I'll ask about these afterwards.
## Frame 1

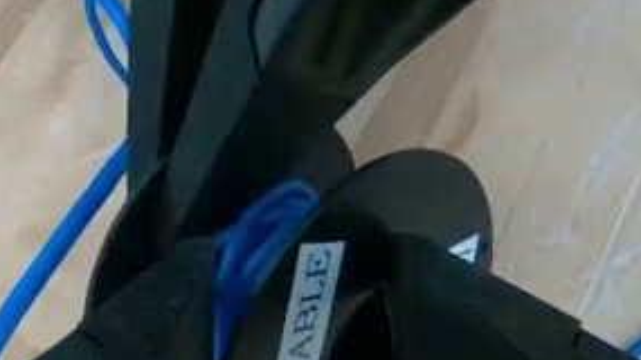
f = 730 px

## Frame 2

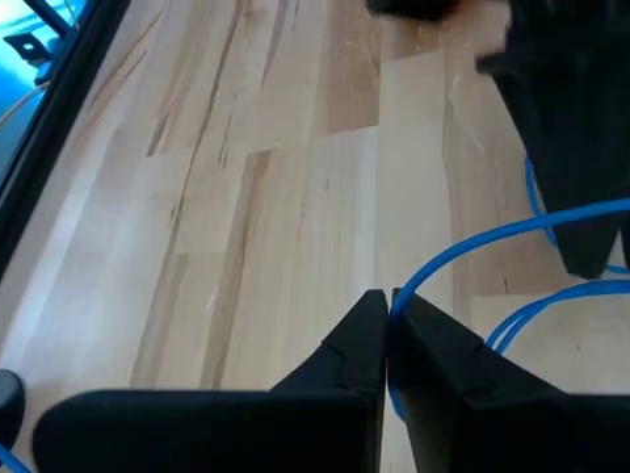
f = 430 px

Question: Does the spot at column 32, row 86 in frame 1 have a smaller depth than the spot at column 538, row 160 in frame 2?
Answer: No

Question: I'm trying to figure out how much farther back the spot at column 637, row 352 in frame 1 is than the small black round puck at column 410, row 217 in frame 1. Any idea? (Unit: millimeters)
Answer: 44

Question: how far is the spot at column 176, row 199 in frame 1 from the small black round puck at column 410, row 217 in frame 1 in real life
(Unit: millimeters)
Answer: 37

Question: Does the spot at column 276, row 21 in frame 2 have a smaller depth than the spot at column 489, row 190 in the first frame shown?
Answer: No

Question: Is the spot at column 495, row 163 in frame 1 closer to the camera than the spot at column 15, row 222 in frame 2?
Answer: Yes

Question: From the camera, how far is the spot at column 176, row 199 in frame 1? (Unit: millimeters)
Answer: 112

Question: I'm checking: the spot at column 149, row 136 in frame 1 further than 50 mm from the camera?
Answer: Yes

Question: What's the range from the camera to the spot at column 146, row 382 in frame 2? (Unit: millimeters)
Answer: 225

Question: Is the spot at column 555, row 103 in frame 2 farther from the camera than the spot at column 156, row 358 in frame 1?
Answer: Yes

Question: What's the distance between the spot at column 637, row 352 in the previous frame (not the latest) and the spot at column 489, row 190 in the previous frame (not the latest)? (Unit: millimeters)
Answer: 44

